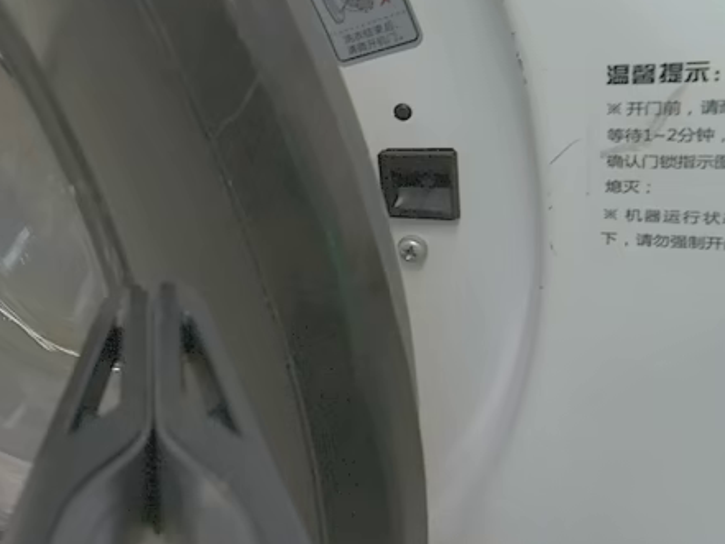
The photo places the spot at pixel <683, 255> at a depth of 22.9 centimeters.
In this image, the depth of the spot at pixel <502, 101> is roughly 23.7 centimeters.
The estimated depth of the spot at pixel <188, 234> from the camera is 15.8 centimeters.
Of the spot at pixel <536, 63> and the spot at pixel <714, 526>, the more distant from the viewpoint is the spot at pixel <714, 526>.
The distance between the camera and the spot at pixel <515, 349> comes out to 27.0 centimeters.
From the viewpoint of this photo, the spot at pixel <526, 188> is 24.6 centimeters away.
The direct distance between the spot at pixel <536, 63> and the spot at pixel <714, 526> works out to 14.3 centimeters.
